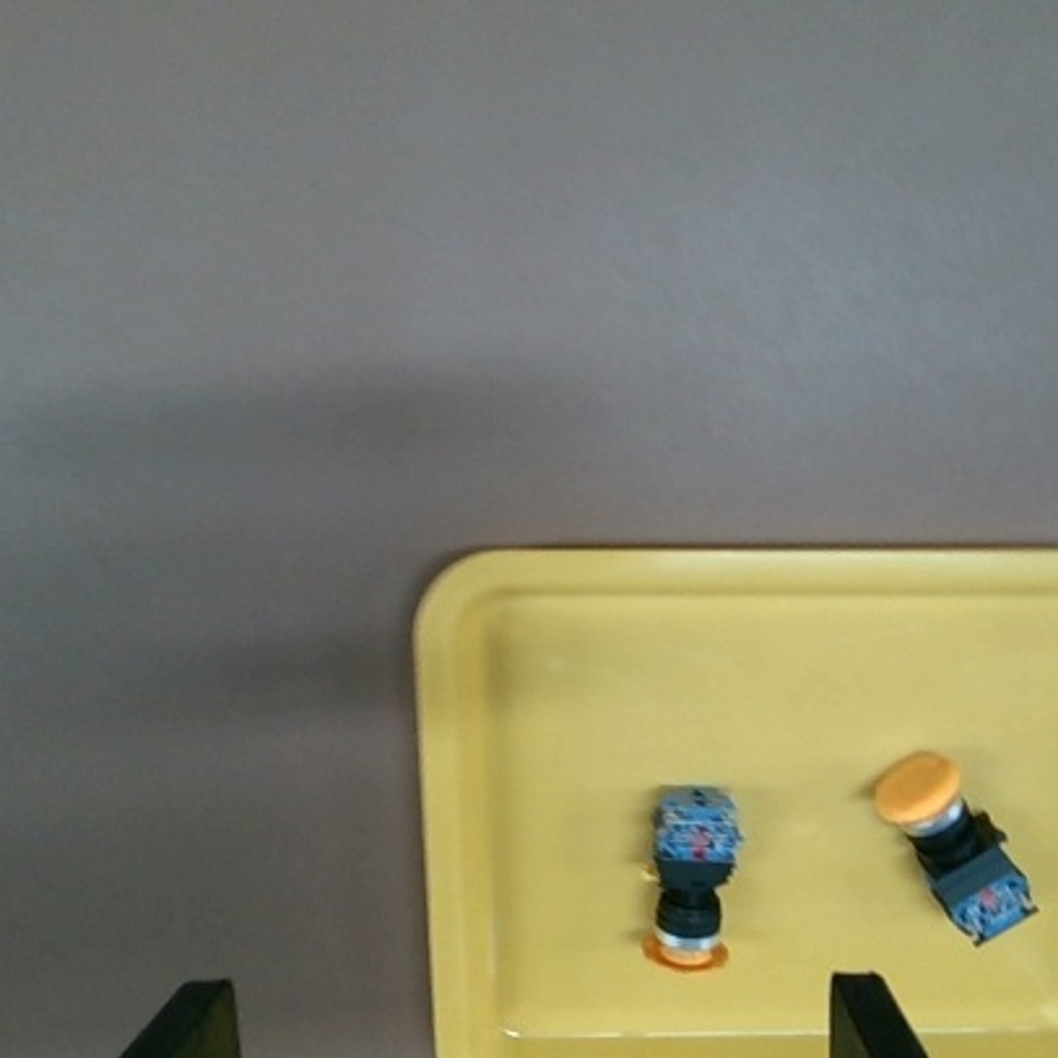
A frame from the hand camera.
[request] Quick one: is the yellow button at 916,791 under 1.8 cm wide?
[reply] no
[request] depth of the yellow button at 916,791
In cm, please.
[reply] 42.2 cm
